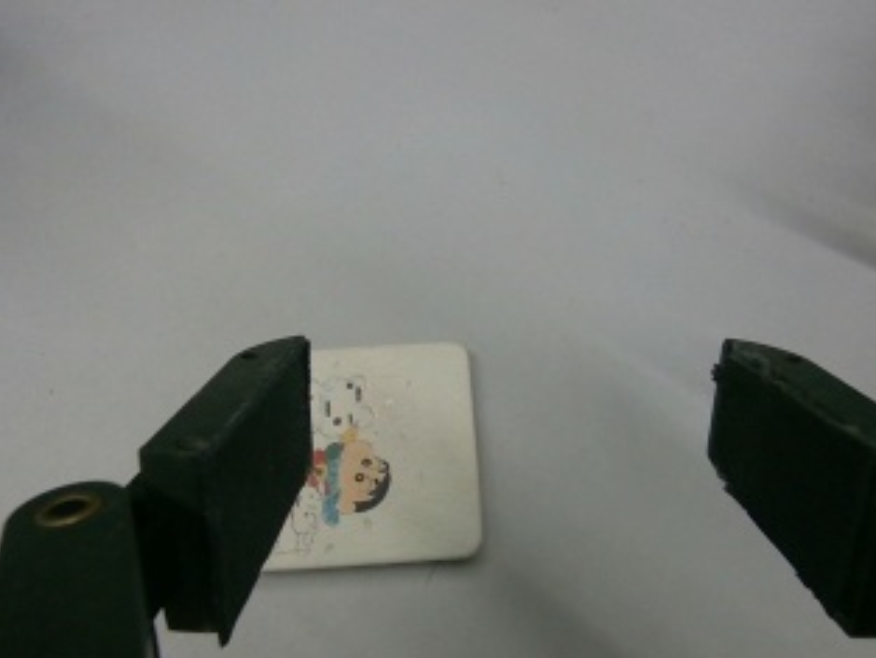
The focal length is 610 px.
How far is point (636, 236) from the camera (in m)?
0.194
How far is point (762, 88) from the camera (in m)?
0.230
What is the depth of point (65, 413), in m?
0.168
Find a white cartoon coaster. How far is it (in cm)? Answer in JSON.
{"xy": [387, 508], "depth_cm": 14.4}
